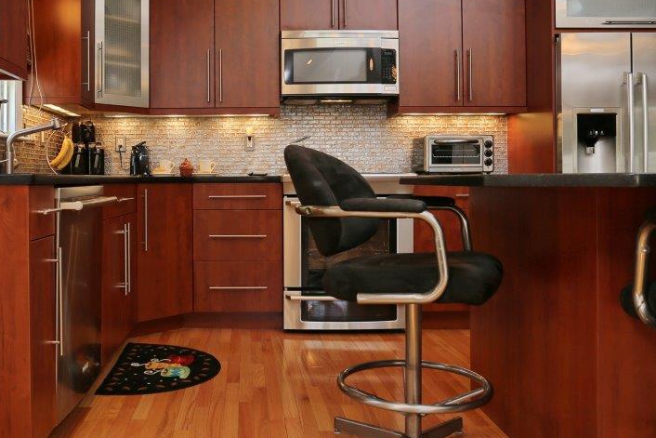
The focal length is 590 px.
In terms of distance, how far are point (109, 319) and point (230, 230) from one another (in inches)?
41.3

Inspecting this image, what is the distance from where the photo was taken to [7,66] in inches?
89.8

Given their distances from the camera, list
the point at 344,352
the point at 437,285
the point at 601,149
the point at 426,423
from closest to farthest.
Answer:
the point at 437,285
the point at 426,423
the point at 344,352
the point at 601,149

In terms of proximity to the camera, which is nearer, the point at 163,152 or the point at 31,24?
the point at 31,24

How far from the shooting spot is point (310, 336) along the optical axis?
3.45 m

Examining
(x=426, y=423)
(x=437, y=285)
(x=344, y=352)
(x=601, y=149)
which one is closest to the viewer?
(x=437, y=285)

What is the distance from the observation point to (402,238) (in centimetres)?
349

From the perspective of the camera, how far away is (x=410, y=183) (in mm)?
2387

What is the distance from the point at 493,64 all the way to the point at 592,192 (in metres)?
2.68

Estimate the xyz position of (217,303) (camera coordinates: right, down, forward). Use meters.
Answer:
(-0.67, 0.51, 3.58)

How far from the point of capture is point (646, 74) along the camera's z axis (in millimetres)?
3632

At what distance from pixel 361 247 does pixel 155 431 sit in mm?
1798

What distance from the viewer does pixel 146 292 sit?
11.2 feet

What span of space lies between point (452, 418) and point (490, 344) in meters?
0.30

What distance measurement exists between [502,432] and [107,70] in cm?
299

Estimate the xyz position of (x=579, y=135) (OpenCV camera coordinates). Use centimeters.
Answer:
(151, -51, 366)

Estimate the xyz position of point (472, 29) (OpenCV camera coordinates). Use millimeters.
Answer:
(955, -1259, 3936)

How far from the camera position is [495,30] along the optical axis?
155 inches

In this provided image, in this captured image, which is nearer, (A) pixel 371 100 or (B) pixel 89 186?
(B) pixel 89 186

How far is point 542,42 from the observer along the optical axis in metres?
3.74

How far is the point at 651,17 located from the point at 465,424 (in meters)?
2.88

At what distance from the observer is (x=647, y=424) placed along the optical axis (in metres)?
1.51

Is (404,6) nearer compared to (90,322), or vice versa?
(90,322)
